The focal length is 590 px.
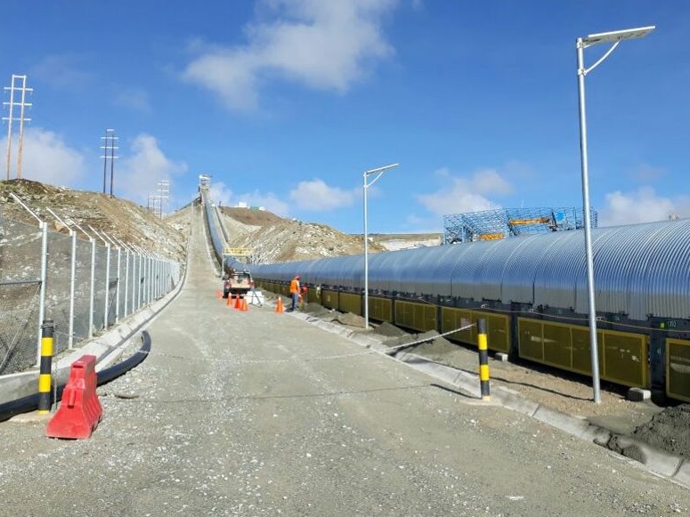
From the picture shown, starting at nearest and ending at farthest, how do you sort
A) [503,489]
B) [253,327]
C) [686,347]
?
[503,489]
[686,347]
[253,327]

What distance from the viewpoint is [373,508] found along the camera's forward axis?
510 centimetres

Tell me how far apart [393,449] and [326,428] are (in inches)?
48.4

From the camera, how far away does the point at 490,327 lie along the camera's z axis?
14.6m

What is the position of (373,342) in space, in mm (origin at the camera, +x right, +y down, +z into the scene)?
(885, 2563, 18044)

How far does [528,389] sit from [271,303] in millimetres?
31439

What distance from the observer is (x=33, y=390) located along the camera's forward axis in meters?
9.36

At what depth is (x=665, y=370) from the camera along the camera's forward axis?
8.94 metres

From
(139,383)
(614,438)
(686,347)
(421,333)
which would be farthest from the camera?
(421,333)

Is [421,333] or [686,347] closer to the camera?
[686,347]

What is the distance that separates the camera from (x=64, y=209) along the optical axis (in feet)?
206

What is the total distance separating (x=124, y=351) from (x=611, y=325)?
11319mm

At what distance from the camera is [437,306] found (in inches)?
716

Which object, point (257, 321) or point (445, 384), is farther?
point (257, 321)

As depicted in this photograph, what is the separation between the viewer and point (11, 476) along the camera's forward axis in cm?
584

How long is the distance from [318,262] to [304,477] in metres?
35.4

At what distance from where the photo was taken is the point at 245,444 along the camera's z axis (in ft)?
23.2

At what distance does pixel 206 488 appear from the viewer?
5.58 m

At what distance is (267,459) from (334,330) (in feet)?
52.9

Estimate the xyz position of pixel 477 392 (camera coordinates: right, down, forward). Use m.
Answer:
(2.40, 2.43, 10.53)

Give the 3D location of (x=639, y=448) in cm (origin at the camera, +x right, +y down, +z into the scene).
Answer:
(346, 223, 672)

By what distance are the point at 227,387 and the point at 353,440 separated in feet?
13.0

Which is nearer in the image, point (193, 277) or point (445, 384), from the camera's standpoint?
point (445, 384)
